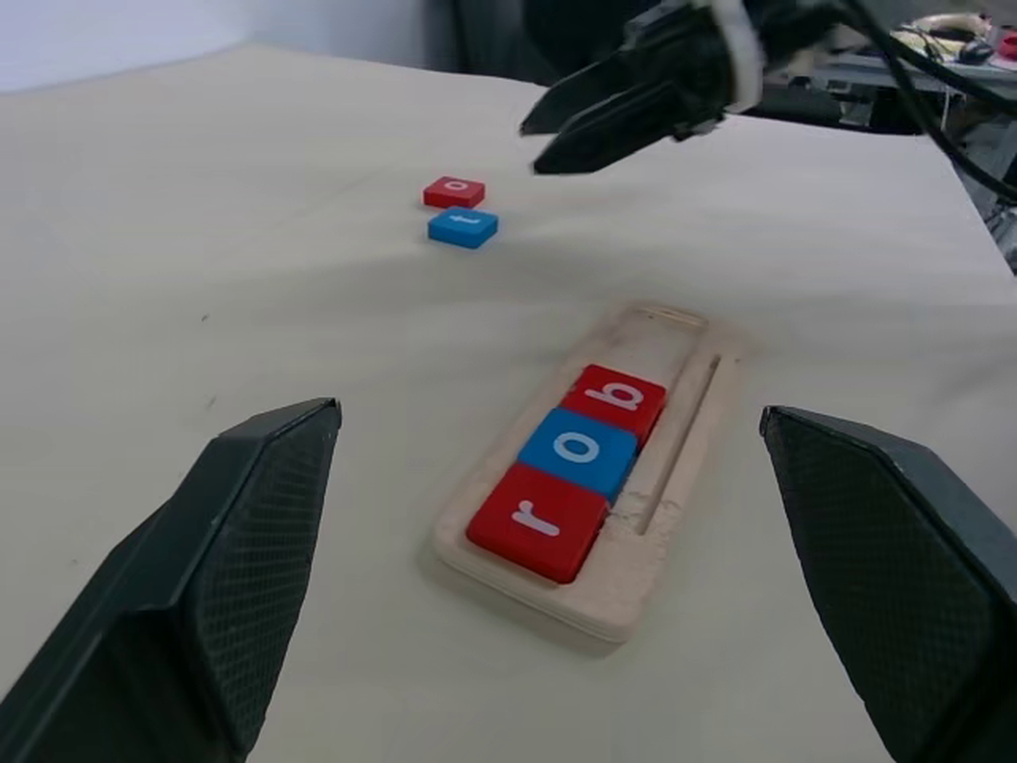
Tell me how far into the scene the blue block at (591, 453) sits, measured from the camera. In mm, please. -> About 189mm.
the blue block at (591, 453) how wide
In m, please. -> About 0.031m.
